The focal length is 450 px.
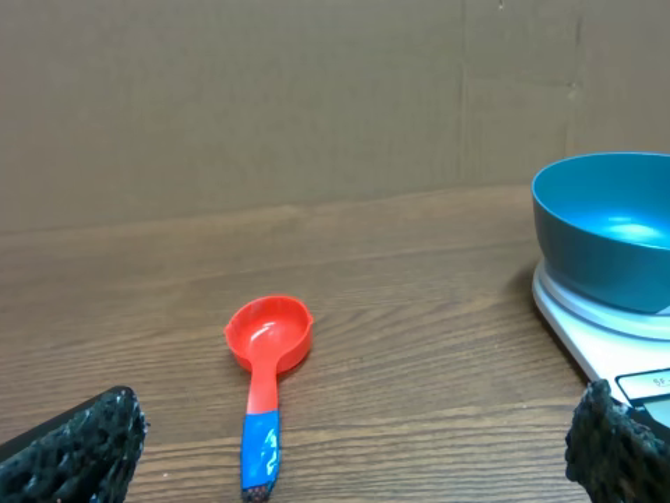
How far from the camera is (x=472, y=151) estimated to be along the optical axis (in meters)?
0.593

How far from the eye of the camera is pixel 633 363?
0.916 ft

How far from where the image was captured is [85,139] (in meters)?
0.581

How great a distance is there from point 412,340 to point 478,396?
7.3 cm

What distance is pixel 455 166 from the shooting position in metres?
0.601

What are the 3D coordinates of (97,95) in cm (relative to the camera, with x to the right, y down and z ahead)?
(-28.3, -18.6, 55.7)

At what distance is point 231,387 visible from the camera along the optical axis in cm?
33.9

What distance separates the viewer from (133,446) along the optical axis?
0.314ft

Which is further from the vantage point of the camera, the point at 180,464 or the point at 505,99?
the point at 505,99

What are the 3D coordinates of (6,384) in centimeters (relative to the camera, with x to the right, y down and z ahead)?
(-26.0, 10.6, 37.3)

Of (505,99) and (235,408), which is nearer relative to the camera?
(235,408)

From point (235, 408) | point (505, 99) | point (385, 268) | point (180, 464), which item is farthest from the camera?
point (505, 99)

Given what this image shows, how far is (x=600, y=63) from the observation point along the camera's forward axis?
1.785ft

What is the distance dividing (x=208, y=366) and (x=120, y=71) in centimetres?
38.2

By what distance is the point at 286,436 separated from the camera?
295mm

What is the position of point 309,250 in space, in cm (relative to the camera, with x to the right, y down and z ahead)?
(-2.8, -0.1, 50.7)

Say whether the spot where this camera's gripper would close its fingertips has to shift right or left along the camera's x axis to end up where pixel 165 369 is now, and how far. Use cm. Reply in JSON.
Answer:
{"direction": "left", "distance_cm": 13.8}

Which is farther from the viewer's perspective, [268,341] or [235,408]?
[268,341]

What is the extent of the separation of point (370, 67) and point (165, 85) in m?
0.246

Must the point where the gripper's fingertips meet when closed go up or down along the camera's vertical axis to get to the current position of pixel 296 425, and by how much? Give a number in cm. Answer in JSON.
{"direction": "down", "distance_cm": 8.1}

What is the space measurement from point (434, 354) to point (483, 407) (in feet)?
0.192

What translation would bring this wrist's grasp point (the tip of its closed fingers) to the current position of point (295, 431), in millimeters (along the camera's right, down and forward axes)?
(-31, 83, 202)

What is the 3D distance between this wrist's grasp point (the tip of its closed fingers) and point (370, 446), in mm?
206

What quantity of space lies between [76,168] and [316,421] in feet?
1.596

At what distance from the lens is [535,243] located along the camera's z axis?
46.3 centimetres

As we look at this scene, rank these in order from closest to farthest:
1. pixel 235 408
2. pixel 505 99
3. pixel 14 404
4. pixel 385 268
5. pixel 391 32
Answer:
1. pixel 235 408
2. pixel 14 404
3. pixel 385 268
4. pixel 391 32
5. pixel 505 99

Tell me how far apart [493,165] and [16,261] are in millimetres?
612
